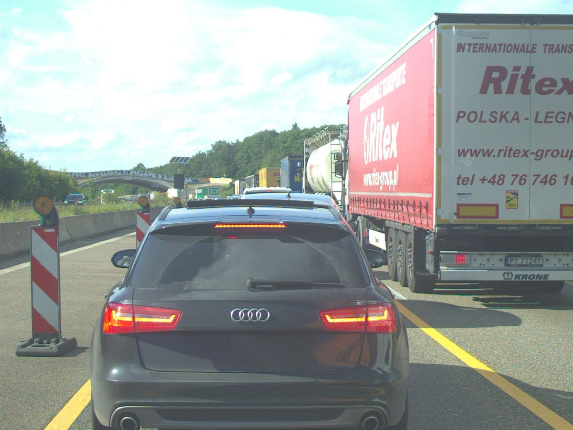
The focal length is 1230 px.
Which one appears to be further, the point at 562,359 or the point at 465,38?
the point at 465,38

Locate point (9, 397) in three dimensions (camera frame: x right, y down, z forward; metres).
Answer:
(-2.09, 1.38, 9.28)

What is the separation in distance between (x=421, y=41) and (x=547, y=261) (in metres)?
4.09

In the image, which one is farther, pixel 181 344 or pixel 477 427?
pixel 477 427

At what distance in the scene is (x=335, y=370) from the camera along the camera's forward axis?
6382 mm

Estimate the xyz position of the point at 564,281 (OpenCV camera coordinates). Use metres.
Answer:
(3.74, 0.89, 16.53)

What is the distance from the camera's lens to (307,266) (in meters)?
6.61

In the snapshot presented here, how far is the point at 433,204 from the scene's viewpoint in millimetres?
17336

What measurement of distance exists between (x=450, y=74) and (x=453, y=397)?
23.9 ft

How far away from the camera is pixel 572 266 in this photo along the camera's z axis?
16633 mm

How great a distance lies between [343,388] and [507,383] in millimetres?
3931

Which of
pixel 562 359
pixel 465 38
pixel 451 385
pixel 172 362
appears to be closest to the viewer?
pixel 172 362

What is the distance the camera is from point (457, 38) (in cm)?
1617

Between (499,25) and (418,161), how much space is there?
332cm

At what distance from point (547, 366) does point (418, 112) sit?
26.8ft

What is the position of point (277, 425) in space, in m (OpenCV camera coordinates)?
(-0.05, 1.08, 6.34)

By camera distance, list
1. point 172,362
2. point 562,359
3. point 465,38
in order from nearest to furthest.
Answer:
point 172,362 → point 562,359 → point 465,38

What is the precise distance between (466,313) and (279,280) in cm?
1006

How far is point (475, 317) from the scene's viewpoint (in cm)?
1576

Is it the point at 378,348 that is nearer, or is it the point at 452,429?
the point at 378,348

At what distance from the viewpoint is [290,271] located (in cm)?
655

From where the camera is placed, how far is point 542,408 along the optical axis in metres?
8.96

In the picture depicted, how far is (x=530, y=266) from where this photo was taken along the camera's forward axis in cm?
1662
